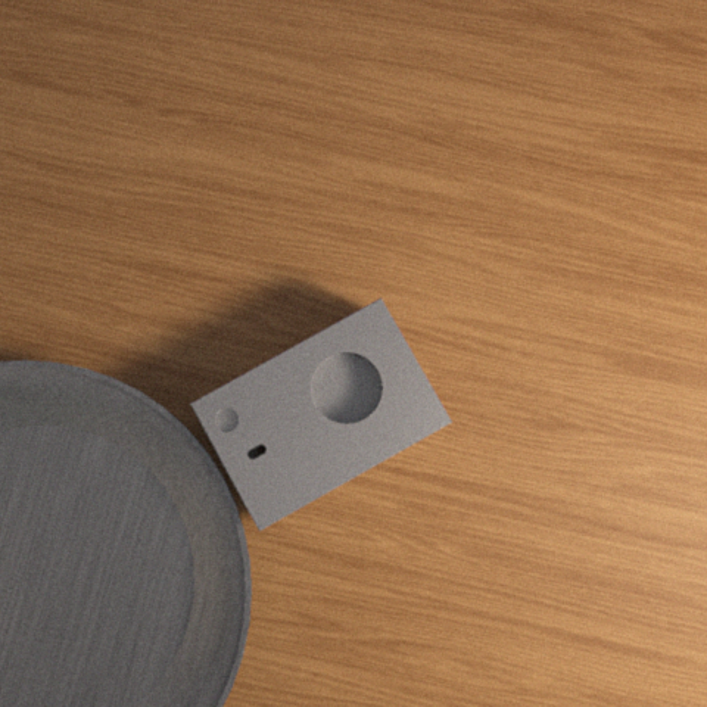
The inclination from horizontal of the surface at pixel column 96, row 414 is 24 degrees.
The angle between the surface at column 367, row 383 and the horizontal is 0 degrees.
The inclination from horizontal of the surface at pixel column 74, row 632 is 0 degrees.
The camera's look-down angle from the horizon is 84 degrees.
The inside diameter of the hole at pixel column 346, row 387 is 0.04m.
